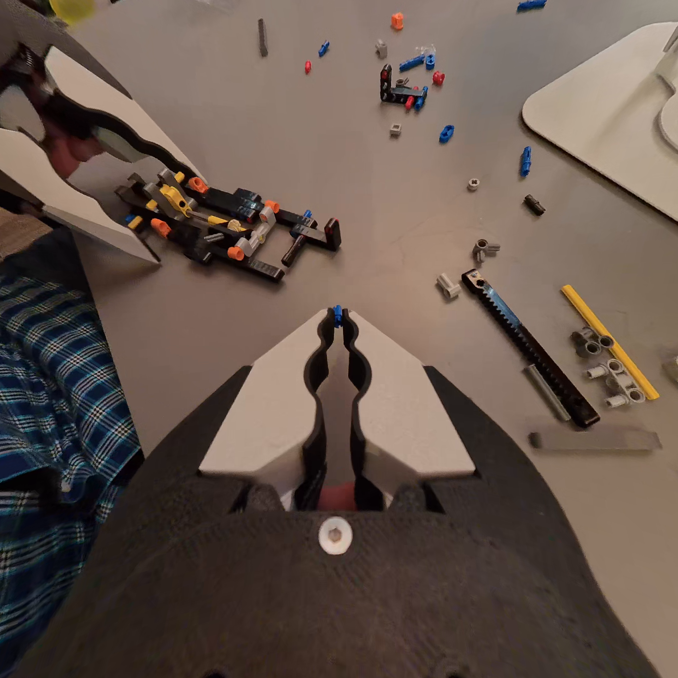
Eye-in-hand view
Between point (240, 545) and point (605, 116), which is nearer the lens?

Point (240, 545), by the look of it.

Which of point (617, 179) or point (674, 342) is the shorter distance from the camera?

Point (674, 342) is in front.

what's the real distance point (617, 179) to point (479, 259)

~11.2 cm

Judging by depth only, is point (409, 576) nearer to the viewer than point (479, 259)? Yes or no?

yes

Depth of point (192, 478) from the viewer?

The depth is 6.2 cm.

